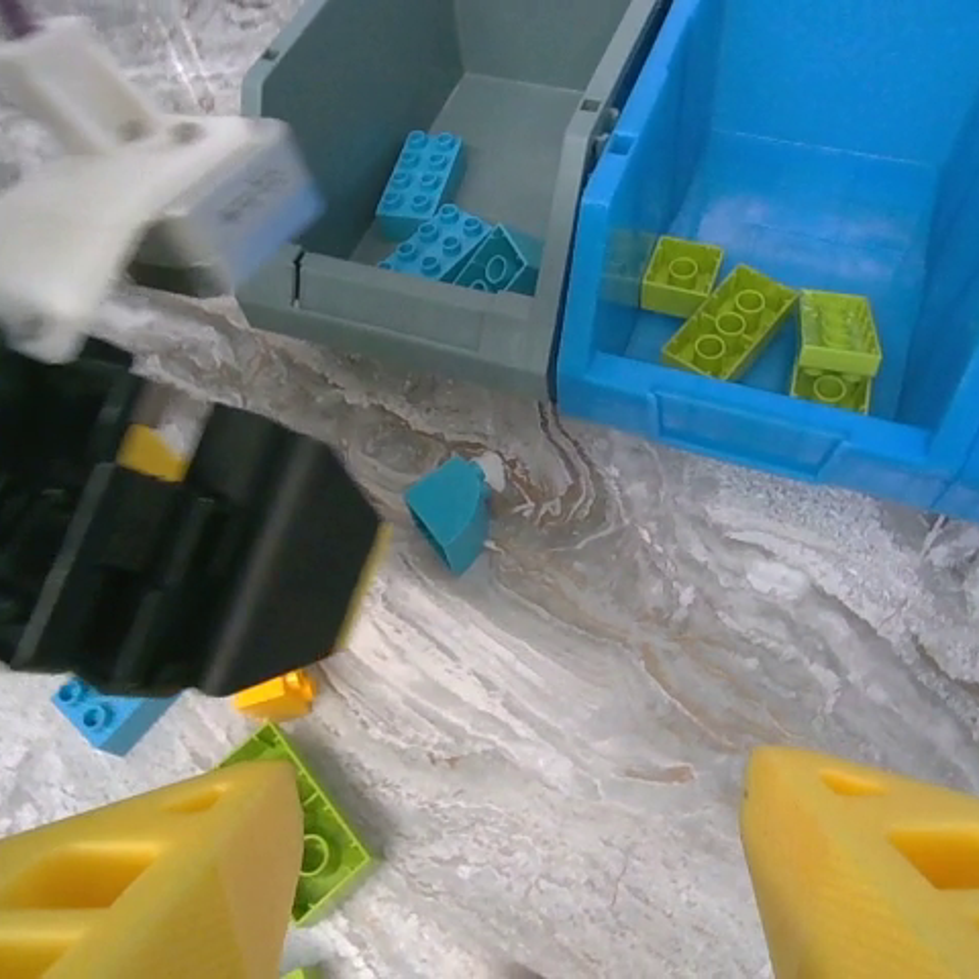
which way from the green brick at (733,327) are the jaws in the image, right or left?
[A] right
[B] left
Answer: B
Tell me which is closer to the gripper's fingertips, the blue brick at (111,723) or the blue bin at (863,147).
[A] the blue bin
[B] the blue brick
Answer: B
